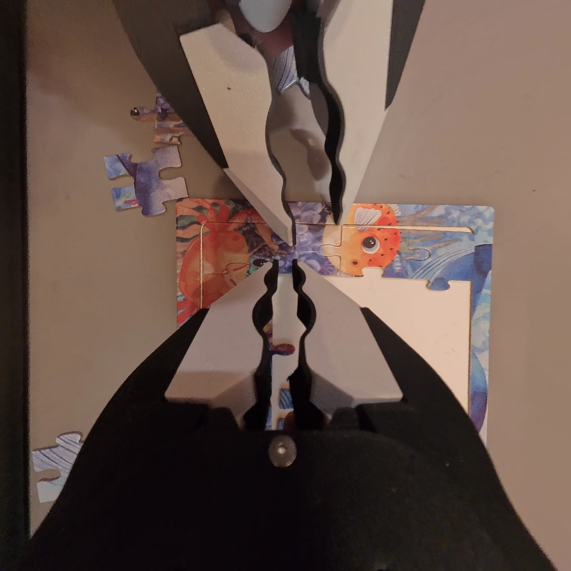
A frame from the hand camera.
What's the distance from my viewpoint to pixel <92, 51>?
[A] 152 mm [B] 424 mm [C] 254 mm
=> A
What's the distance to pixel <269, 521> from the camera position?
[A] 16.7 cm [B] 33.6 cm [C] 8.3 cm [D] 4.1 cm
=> D
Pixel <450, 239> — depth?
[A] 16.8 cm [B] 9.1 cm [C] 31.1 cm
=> A
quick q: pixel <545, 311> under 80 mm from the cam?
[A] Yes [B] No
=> B
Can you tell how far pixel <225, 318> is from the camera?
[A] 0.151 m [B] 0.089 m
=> B
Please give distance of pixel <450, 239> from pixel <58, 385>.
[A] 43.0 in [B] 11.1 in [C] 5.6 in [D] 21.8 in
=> B
